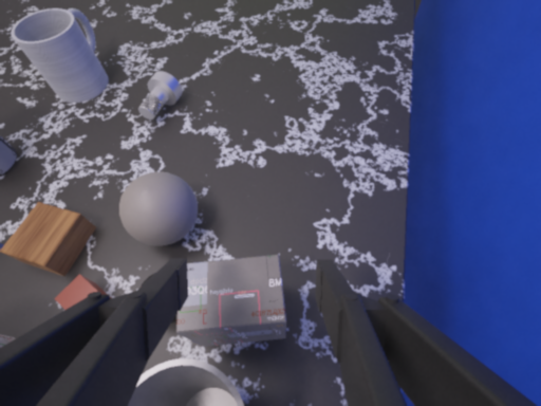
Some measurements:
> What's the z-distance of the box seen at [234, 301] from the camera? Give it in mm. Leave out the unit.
196
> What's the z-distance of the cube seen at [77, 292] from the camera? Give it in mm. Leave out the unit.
257
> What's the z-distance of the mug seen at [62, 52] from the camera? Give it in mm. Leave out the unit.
356
